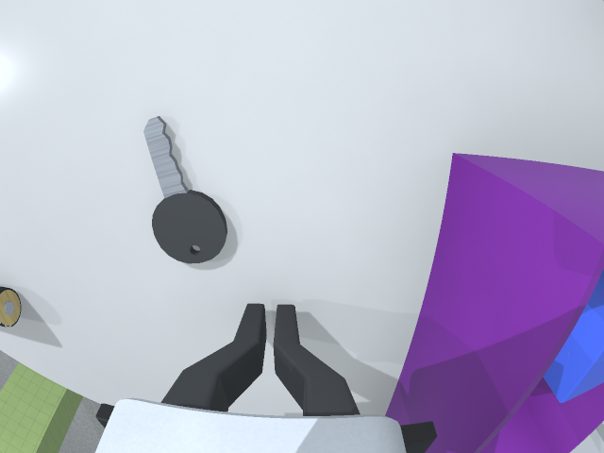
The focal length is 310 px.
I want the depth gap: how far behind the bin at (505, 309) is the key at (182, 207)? 29 mm
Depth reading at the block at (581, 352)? 91 mm
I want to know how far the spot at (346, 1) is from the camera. 74 mm
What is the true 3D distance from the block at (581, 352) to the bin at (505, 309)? 83 mm
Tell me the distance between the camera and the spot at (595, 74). 79 mm
